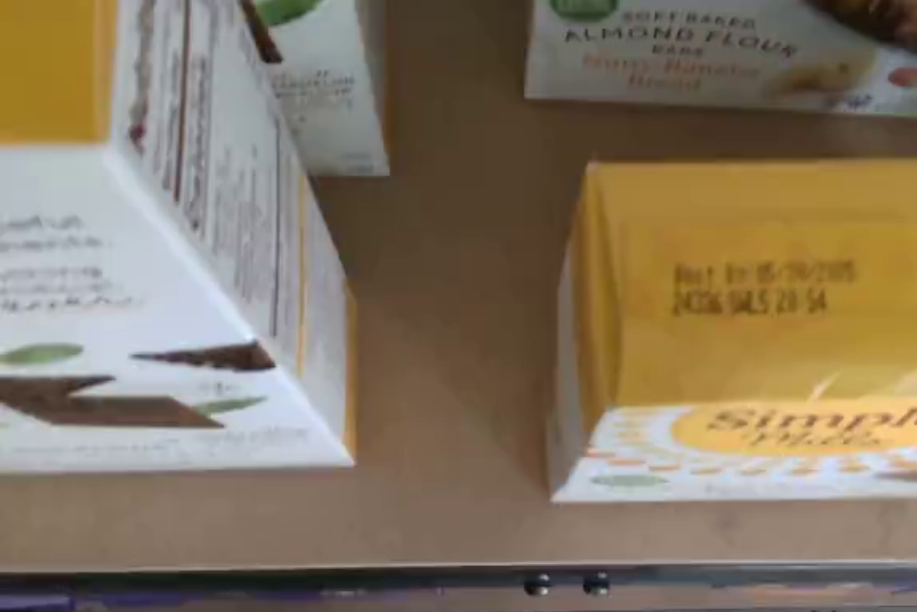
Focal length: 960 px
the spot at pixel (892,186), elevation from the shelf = 13.5 cm
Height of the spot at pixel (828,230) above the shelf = 13.6 cm
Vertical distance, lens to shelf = 29.0 cm
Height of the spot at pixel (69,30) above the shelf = 20.0 cm
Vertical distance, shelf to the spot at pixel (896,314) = 13.7 cm
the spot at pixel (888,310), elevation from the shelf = 13.7 cm
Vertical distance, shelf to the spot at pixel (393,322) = 0.0 cm
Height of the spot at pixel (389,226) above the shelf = 0.0 cm
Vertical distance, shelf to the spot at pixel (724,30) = 4.3 cm
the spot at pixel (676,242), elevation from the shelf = 13.7 cm
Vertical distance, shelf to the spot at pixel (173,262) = 16.6 cm
